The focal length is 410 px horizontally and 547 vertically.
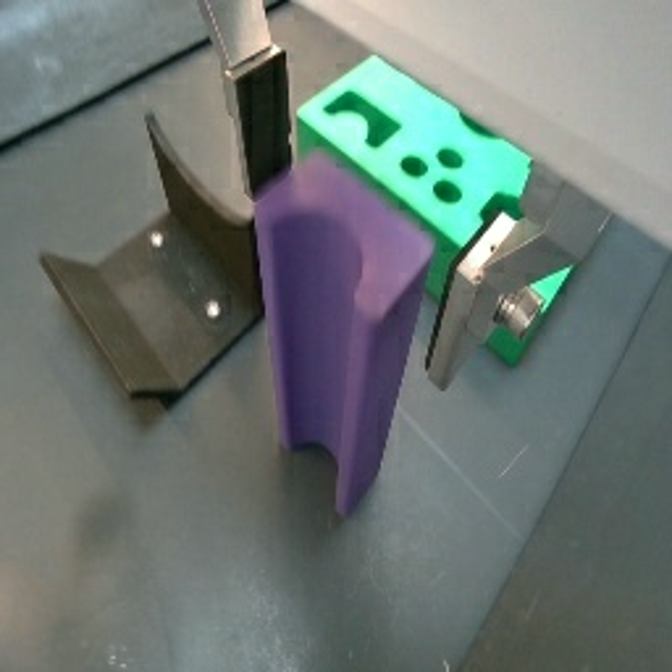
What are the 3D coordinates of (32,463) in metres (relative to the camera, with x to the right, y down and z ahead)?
(-0.187, 0.061, 0.257)

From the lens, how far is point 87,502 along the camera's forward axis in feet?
0.81

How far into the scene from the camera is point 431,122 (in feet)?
1.14

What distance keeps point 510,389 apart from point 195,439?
0.722 feet

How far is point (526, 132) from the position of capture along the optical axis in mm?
71

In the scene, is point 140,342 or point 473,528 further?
point 140,342

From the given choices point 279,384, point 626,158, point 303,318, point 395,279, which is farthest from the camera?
point 279,384

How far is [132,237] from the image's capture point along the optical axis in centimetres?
34.6

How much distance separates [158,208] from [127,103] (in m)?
0.14

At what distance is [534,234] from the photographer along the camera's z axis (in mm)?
92

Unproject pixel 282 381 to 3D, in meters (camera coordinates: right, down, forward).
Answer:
(-0.024, 0.018, 0.214)

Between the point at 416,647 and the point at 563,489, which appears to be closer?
the point at 416,647

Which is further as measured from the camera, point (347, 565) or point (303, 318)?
point (347, 565)

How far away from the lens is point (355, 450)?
189mm

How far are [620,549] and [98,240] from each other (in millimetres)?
395

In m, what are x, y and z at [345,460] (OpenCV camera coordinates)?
(0.008, 0.046, 0.200)

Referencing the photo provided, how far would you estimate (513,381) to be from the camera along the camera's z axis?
0.966 feet

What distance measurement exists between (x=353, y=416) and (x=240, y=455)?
122mm

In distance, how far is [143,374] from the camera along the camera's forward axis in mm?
260

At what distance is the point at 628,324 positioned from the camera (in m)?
0.32

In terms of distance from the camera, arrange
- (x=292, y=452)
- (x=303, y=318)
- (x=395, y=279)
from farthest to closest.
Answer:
(x=292, y=452)
(x=303, y=318)
(x=395, y=279)

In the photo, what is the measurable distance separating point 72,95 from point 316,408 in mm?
378

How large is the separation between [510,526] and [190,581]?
0.19 m
